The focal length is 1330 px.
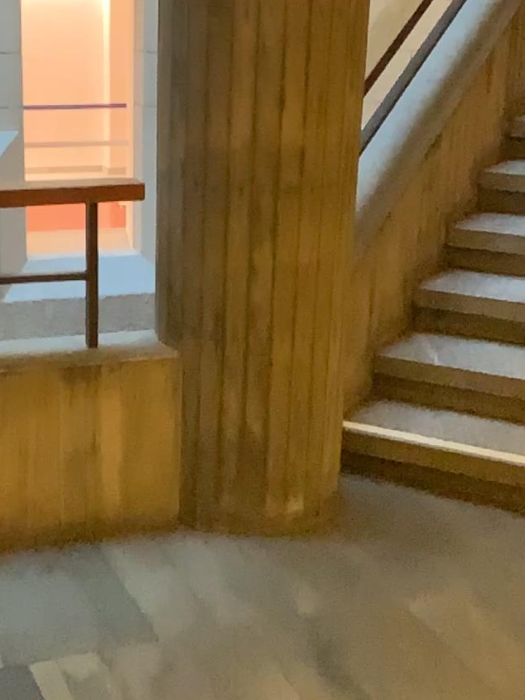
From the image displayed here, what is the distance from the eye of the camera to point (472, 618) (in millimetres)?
3184

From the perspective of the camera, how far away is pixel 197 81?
3269 millimetres

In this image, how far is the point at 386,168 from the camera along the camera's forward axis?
4400 millimetres

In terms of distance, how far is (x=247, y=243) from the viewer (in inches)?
134

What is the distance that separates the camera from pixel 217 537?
11.8 ft

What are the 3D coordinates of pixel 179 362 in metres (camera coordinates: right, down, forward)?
(-0.22, 0.03, 3.50)

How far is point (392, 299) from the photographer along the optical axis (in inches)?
175

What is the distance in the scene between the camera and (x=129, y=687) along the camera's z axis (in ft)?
9.27

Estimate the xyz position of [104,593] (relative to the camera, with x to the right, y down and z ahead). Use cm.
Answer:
(-39, 60, 325)

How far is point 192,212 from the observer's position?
3.37m

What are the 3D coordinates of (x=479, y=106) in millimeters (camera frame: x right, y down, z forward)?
(782, -879, 4851)

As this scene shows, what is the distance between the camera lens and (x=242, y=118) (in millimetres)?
3314
